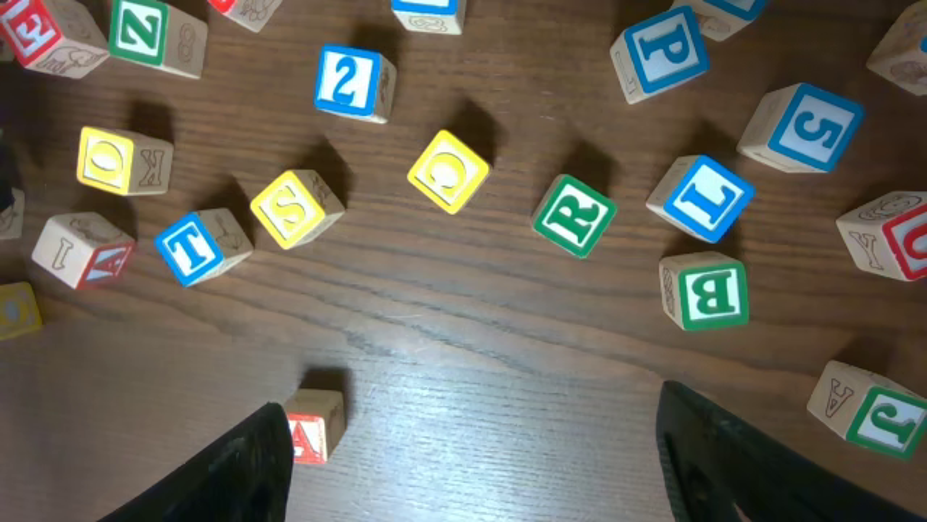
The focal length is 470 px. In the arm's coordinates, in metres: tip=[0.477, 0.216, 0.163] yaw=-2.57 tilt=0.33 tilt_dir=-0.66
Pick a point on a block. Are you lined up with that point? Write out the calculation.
Block: at (806, 121)
Going straight down, the gripper lands at: (493, 285)
Offset right in the picture ~ 0.134 m
Offset up in the picture ~ 0.081 m
Picture right, in the arm's axes = (cos(yaw), sin(yaw)) = (cos(-2.57), sin(-2.57)) = (-0.841, -0.541)
Picture up, in the arm's axes = (-sin(yaw), cos(yaw)) = (0.541, -0.841)
Move = offset right * picture right + offset up * picture up = 0.134 * (-0.841, -0.541) + 0.081 * (0.541, -0.841) = (-0.069, -0.141) m
Goal = tip + move = (0.477, 0.216) + (-0.069, -0.141) = (0.408, 0.075) m
Distance to move = sqrt((-0.069)**2 + (-0.141)**2) = 0.157 m
Lined up (within 0.02 m)? 0.157 >= 0.02, so no
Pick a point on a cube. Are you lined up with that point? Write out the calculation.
Cube: at (874, 412)
Going straight down, the gripper lands at: (493, 285)
Offset right in the picture ~ 0.180 m
Offset up in the picture ~ -0.051 m
Picture right, in the arm's axes = (cos(yaw), sin(yaw)) = (cos(-2.57), sin(-2.57)) = (-0.841, -0.541)
Picture up, in the arm's axes = (-sin(yaw), cos(yaw)) = (0.541, -0.841)
Move = offset right * picture right + offset up * picture up = 0.180 * (-0.841, -0.541) + (-0.051) * (0.541, -0.841) = (-0.179, -0.054) m
Goal = tip + move = (0.477, 0.216) + (-0.179, -0.054) = (0.298, 0.162) m
Distance to move = sqrt((-0.179)**2 + (-0.054)**2) = 0.187 m
Lined up (within 0.02 m)? 0.187 >= 0.02, so no
